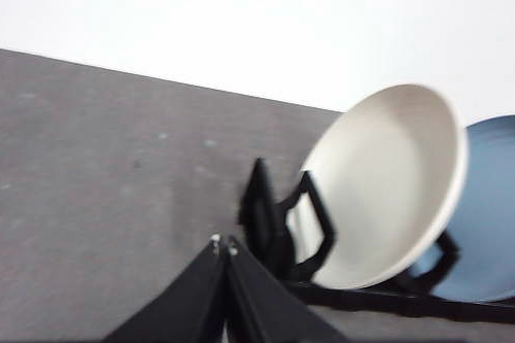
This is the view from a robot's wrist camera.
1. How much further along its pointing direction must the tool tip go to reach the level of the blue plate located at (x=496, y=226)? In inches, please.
11.3 in
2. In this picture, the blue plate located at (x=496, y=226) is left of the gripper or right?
Right
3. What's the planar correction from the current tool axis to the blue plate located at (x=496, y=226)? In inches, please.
10.3 in to the right, 5.8 in down
